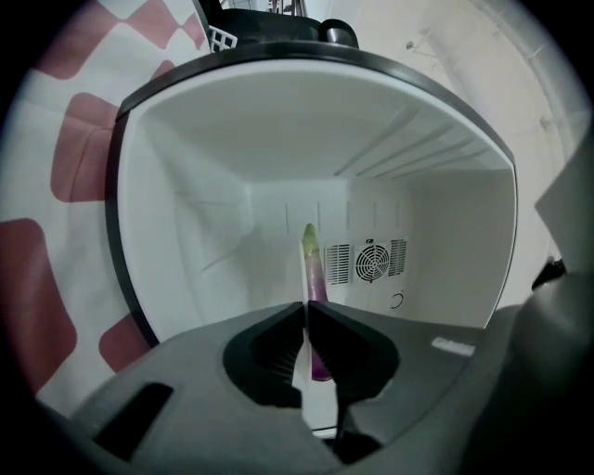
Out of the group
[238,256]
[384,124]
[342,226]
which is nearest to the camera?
[384,124]

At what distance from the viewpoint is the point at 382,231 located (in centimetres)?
27.7

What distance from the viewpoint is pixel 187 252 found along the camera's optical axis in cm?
10.5

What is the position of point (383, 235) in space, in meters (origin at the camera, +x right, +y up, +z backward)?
(0.185, 0.003, -0.279)

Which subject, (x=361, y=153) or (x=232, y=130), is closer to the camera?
(x=232, y=130)

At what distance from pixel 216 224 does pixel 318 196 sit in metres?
0.181

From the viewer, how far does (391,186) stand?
25.6cm

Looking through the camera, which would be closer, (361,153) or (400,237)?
(361,153)

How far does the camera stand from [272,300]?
0.925 feet

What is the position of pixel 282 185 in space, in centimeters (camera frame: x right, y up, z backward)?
(-3.0, 9.5, -24.9)

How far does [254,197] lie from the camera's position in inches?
9.84

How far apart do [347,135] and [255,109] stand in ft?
0.261

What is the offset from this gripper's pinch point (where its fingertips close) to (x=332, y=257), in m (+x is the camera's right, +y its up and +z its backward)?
(0.061, 0.010, -0.171)

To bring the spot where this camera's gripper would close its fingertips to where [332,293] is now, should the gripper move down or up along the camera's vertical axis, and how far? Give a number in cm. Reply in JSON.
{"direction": "down", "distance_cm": 7.5}

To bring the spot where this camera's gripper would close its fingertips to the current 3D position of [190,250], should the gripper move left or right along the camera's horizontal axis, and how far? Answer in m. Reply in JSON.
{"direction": "left", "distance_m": 0.108}

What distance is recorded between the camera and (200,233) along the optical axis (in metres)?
0.128

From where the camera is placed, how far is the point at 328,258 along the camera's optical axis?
28.0 centimetres

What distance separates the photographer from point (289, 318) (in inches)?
3.31

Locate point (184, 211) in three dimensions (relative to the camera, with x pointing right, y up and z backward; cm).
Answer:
(-10.0, 2.1, -10.2)

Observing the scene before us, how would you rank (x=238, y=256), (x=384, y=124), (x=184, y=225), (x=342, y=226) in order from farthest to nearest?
(x=342, y=226)
(x=238, y=256)
(x=184, y=225)
(x=384, y=124)

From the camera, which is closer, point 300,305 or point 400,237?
point 300,305

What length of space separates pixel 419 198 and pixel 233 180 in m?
0.377

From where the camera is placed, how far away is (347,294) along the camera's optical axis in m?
0.299

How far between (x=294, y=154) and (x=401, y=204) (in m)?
0.263

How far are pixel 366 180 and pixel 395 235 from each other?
14.1 centimetres

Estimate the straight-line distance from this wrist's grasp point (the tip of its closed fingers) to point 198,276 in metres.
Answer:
0.109

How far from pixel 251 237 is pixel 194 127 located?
0.209 meters
